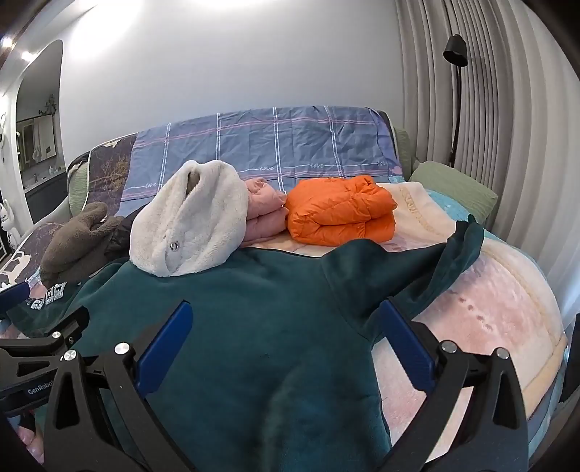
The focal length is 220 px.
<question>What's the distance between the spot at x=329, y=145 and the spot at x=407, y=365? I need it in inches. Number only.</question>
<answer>46.1</answer>
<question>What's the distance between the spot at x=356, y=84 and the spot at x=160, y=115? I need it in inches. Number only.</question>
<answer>49.3</answer>
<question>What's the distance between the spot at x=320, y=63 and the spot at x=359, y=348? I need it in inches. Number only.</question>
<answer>58.4</answer>
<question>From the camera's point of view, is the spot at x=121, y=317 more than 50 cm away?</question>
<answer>no</answer>
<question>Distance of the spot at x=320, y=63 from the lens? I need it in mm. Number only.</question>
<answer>1063</answer>
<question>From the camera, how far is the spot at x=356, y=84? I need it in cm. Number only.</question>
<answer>115.0</answer>
